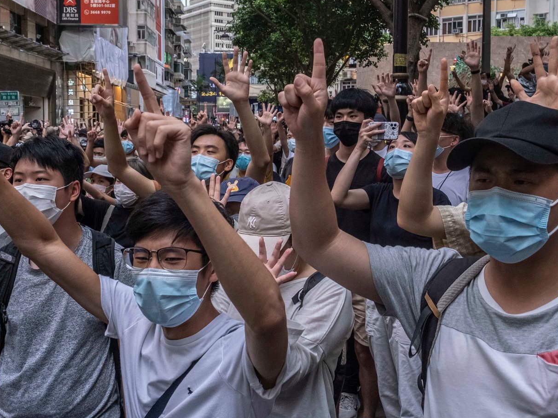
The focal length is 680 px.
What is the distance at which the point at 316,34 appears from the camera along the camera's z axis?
2003 cm

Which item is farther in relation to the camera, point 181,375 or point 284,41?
point 284,41

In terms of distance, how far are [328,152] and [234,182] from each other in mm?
1890

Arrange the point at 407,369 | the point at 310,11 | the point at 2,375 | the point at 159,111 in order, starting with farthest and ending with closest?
the point at 310,11
the point at 407,369
the point at 2,375
the point at 159,111

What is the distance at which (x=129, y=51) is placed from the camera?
54.5 metres

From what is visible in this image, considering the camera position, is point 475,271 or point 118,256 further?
point 118,256

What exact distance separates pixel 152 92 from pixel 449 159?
98 cm

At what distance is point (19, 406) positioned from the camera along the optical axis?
2524mm

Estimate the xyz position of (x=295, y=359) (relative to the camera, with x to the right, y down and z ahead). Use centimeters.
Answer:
(5, 48, 220)

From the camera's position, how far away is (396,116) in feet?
20.3

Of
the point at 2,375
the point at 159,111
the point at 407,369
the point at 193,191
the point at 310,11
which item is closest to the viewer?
the point at 193,191

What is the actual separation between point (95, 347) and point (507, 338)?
157 cm

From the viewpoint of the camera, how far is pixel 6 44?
1070 inches

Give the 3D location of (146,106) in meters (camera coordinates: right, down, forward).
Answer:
(-0.46, -0.35, 2.33)

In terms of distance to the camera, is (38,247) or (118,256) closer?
(38,247)

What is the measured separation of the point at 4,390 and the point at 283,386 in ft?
3.51

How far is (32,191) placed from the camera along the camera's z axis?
284 centimetres

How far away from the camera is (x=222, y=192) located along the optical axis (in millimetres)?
4421

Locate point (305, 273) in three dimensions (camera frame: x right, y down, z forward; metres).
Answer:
(0.11, 0.26, 2.75)

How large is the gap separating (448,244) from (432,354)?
1201 millimetres

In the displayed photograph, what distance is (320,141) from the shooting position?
1880mm

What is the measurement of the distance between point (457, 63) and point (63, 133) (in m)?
20.8

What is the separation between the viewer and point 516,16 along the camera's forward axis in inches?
1954
